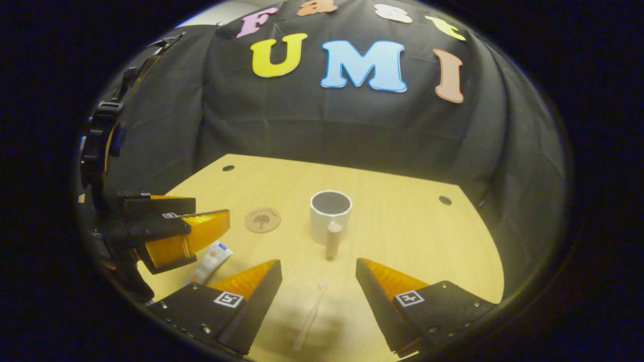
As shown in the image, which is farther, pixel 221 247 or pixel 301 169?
pixel 301 169

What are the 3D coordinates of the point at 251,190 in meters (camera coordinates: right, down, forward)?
(-0.221, 0.032, 0.482)

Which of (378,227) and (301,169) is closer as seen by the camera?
(378,227)

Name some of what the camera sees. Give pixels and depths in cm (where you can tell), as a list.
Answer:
- pale toothbrush (310, 314)
- cup (330, 216): 26.8 cm
- toothpaste (209, 262): 22.3 cm
- coaster (262, 219): 36.5 cm

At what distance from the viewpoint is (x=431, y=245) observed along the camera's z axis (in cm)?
29.8

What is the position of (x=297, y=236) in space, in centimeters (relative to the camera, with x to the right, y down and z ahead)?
(-5.3, 13.5, 33.3)

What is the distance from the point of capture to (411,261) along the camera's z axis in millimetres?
264

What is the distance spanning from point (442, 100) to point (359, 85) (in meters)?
0.364

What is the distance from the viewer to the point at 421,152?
62.3 centimetres

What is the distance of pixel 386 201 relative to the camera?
1.527 feet

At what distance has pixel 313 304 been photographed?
0.627 feet

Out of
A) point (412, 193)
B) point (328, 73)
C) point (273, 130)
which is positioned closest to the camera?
point (412, 193)

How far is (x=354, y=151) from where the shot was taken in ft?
2.390

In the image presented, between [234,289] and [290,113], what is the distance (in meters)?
0.801

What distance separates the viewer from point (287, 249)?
0.296 m

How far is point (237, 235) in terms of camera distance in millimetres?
313

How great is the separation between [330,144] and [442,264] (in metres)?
0.684

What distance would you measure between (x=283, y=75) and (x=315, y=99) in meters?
0.238
